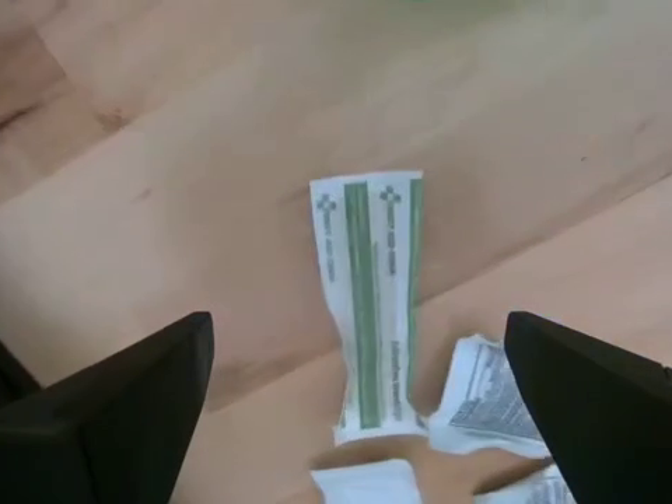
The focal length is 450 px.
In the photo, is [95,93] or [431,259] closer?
[95,93]

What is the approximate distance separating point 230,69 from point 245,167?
0.089ft

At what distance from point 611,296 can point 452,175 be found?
0.233 feet

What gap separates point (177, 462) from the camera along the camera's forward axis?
0.09 meters

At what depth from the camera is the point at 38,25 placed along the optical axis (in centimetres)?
11.8

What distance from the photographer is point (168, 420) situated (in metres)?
0.08

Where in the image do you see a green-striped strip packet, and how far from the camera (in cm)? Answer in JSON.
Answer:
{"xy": [373, 297], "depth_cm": 14.7}

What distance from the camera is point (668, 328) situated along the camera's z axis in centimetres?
16.1

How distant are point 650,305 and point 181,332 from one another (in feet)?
0.51

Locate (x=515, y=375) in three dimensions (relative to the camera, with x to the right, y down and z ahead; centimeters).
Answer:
(4.2, 2.9, 10.5)

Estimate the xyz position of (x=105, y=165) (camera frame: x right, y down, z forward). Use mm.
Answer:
(-67, -25, 130)

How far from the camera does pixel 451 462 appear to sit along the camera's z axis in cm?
17.3

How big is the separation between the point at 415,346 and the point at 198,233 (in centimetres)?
8.1

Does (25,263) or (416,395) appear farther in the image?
(416,395)

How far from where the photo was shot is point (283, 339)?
152 mm

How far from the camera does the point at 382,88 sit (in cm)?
12.9

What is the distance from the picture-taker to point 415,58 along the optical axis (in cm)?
12.7

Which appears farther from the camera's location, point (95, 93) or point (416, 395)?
point (416, 395)
